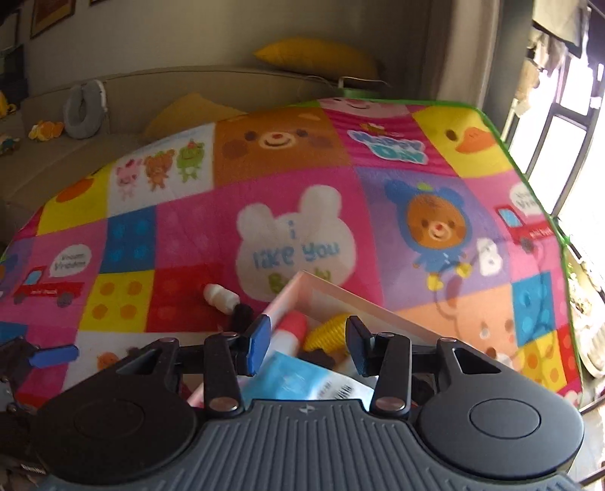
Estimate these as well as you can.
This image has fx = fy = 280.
is the red-and-white tube at pixel (289, 333) more distant from the lens than the blue-and-white packet at pixel (298, 382)
True or false?

true

please estimate depth for the spot at (402, 27)
Answer in mm. Number only.

764

Please tell me the depth of the spot at (141, 229) as seen from the camera. Answer in mm. Number only.

358

How far are the red-and-white tube at pixel (289, 333) and the blue-and-white packet at pixel (298, 382) from each other? Answer in mm. Number only.

81

Using depth, how far is the spot at (124, 227) from the spot at (402, 27)? Answer in mm. Number only.

1120

does the spot at (273, 247) sit closer to the lens than the spot at (450, 375) does
True or false?

false

